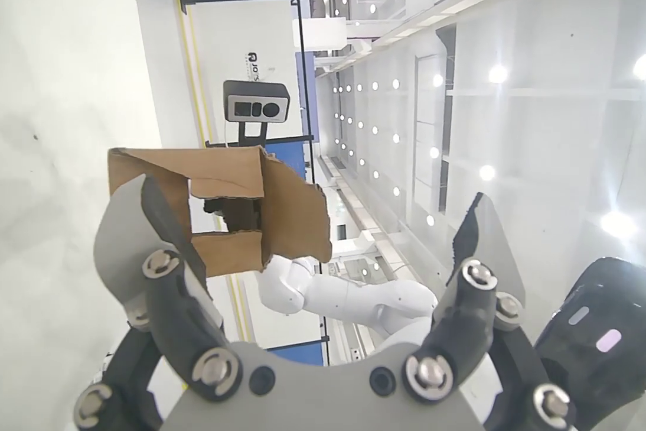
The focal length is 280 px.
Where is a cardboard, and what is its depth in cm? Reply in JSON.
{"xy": [273, 212], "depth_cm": 16.5}
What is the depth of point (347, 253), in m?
7.032
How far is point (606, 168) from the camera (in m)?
3.335
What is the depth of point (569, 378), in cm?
39.0
